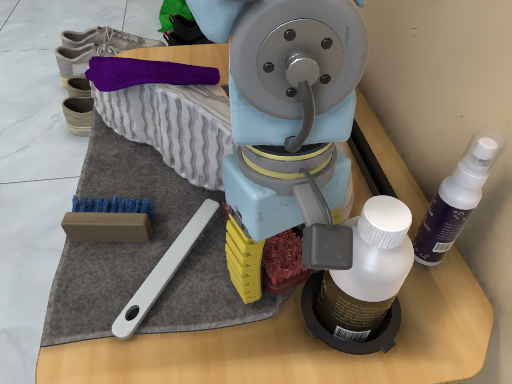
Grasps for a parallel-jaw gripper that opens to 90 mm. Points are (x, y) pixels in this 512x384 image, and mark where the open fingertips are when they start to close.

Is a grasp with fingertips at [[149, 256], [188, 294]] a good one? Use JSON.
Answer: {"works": true}

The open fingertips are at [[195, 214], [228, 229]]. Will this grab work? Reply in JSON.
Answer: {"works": false, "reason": "off_balance"}

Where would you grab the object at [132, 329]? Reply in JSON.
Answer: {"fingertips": [[155, 259], [190, 277]]}

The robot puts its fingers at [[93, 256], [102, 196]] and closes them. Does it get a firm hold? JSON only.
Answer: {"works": true}

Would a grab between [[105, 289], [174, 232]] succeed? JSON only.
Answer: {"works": false, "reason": "slips"}

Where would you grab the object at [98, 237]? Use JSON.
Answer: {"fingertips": [[109, 197], [117, 257]]}

